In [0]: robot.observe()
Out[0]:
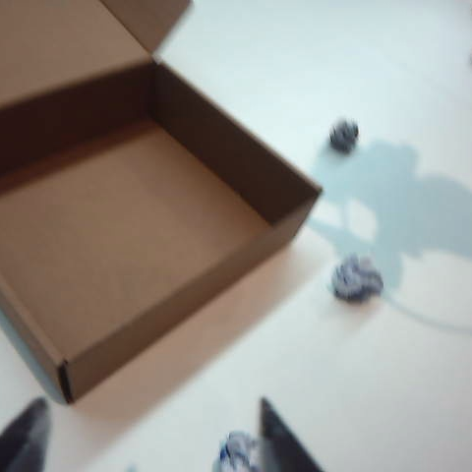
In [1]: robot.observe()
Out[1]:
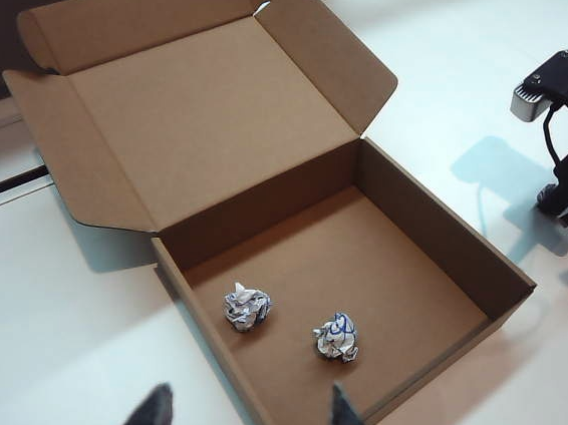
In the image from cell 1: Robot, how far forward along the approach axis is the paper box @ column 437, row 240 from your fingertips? 26.0 cm
